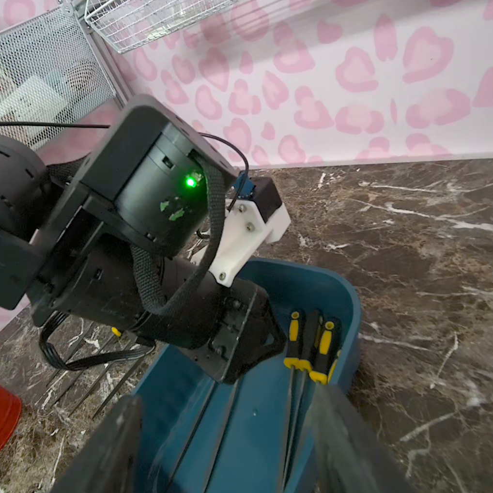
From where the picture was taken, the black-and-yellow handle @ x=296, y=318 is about 34 centimetres away.
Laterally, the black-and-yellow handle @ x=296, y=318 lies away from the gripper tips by 8 centimetres to the right.
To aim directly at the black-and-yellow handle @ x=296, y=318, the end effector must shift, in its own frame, down.
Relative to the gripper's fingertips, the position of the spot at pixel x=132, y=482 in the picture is lower.
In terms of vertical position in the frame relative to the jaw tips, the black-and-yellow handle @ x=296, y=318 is further up.
